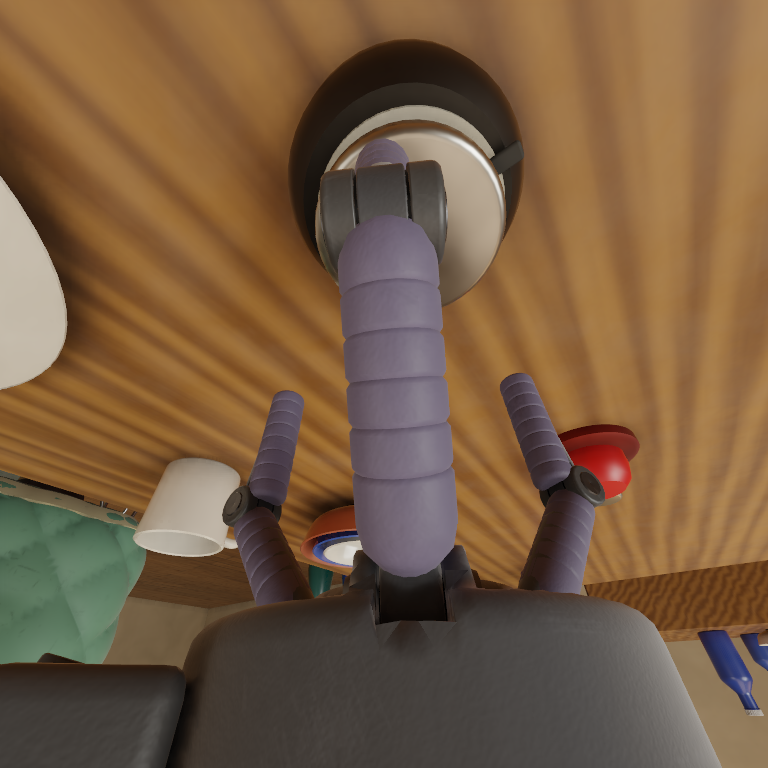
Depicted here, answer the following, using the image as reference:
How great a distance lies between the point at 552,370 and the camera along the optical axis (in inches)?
11.88

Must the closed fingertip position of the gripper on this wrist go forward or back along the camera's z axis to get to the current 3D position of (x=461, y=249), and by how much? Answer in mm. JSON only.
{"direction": "forward", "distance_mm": 23}

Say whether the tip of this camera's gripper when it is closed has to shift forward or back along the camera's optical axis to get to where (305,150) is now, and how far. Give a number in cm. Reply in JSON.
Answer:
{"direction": "forward", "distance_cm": 1.9}

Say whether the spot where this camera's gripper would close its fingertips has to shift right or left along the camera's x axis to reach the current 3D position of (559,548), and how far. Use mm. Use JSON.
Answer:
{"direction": "right", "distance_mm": 43}

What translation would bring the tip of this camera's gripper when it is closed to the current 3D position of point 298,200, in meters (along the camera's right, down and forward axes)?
(-0.046, -0.072, 0.034)

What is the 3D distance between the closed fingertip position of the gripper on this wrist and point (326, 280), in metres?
0.122

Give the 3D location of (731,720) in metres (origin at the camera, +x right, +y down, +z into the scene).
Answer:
(2.053, 1.988, 2.026)

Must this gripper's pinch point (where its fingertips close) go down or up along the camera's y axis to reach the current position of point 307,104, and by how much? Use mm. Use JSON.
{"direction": "up", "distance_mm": 115}

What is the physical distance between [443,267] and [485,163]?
44mm

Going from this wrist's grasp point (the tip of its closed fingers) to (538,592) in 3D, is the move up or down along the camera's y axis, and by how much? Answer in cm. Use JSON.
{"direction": "down", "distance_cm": 4.3}

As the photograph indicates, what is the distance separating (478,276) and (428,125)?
0.216ft

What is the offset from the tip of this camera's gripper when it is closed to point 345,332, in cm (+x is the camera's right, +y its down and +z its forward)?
(-1.0, 1.0, -8.7)

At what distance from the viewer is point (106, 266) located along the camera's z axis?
0.730 feet

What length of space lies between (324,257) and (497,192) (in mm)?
77

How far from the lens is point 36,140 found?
6.75 inches

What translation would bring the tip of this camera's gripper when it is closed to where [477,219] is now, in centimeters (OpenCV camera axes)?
(3.5, -5.2, 1.3)

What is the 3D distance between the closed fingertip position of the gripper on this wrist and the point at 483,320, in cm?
14.9

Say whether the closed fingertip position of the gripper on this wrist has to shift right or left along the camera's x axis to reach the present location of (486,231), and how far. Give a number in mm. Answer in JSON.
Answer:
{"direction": "right", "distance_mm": 40}

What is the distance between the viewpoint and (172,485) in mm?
375

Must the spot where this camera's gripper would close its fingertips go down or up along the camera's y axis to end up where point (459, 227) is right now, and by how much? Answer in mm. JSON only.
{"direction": "up", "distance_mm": 50}
